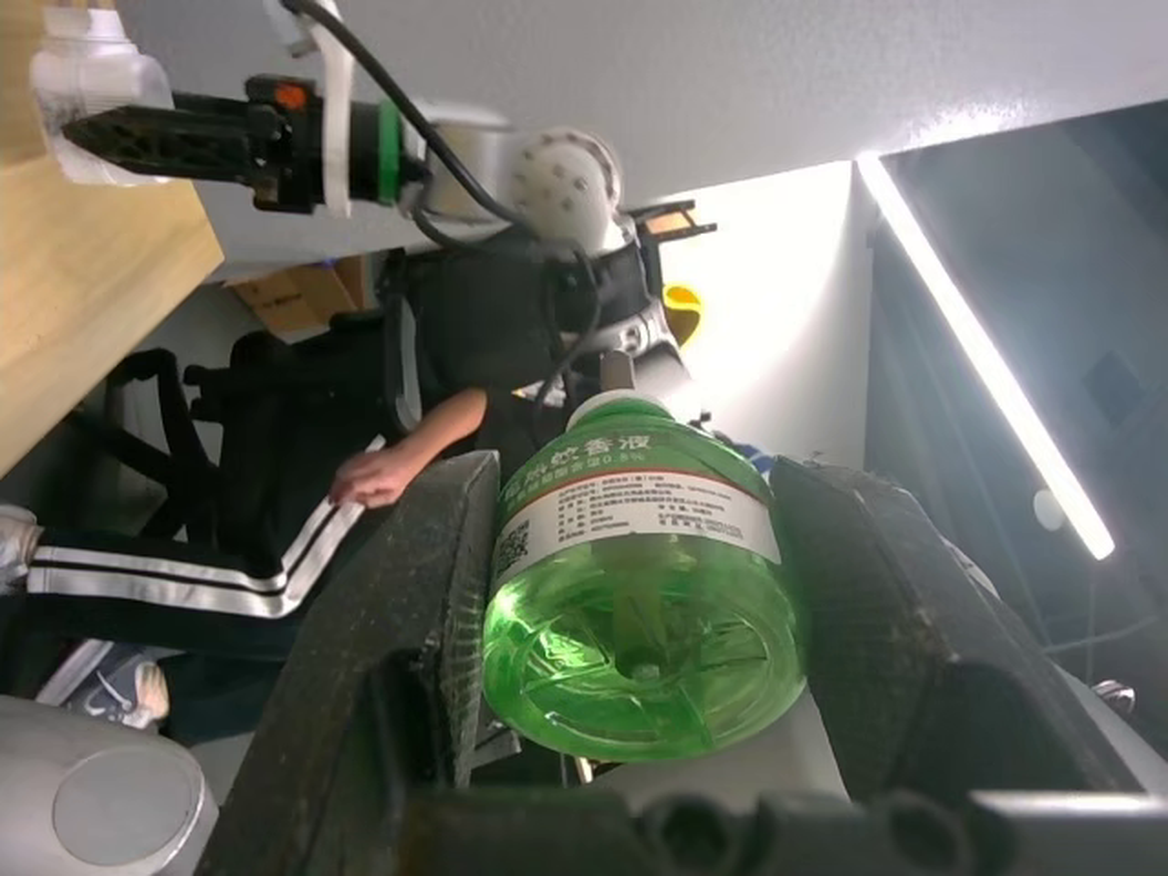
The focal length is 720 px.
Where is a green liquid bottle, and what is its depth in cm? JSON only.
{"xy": [639, 614], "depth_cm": 8.4}
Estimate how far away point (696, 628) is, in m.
0.09
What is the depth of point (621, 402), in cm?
12.4
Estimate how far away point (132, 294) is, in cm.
40.3
